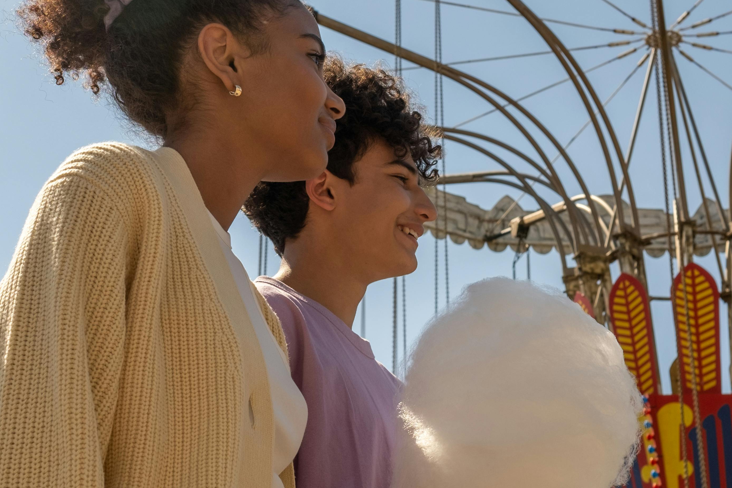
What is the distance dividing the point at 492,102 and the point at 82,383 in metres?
7.80

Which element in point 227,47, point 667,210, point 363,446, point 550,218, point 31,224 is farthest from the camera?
point 550,218

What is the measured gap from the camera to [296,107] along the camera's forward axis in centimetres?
186

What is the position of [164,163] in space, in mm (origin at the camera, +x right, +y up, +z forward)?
(-257, 104, 1638)

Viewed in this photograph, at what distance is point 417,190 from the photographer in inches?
103

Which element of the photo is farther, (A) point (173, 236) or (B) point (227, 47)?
(B) point (227, 47)

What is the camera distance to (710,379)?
788cm

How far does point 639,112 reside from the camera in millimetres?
11272

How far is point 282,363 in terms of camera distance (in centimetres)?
177

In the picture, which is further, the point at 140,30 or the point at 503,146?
the point at 503,146

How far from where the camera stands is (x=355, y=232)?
8.31 ft

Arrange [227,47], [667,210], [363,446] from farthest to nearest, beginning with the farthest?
1. [667,210]
2. [363,446]
3. [227,47]

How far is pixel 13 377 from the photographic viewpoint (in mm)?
1322

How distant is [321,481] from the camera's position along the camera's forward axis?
6.89 ft

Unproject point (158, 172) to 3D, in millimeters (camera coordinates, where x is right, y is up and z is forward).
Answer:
(-254, 87, 1564)

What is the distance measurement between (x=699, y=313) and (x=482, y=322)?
20.1 ft

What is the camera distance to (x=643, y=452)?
7766mm

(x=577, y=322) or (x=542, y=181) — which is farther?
(x=542, y=181)

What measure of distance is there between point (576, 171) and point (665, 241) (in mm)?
4084

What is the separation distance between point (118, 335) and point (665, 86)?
18.4ft

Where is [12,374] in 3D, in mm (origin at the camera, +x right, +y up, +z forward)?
(-363, -133, 1324)

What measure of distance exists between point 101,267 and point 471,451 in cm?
66

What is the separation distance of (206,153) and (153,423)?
1.71 feet
